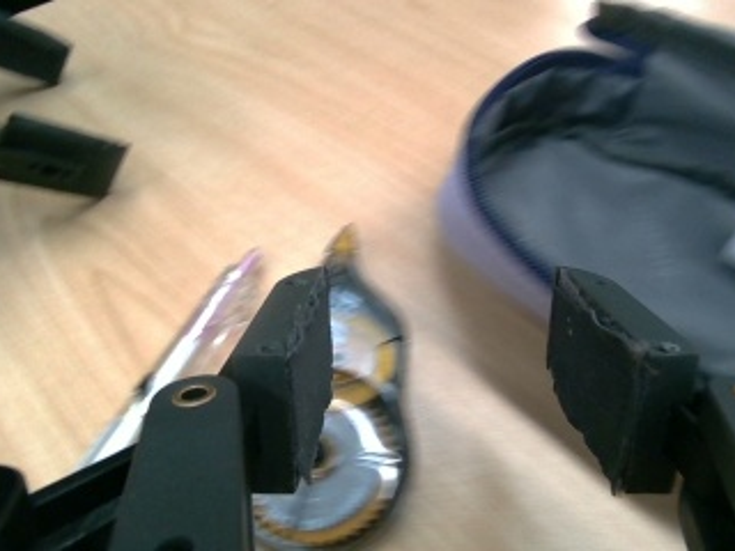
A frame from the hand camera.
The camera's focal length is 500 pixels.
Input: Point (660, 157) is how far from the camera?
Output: 18.5 centimeters
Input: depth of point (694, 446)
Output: 6.6 centimeters
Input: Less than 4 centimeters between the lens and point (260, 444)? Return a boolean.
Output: False
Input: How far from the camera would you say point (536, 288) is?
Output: 12.9 centimeters
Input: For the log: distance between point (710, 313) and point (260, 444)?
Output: 14.3 centimeters
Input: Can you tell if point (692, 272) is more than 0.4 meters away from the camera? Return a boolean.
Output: False
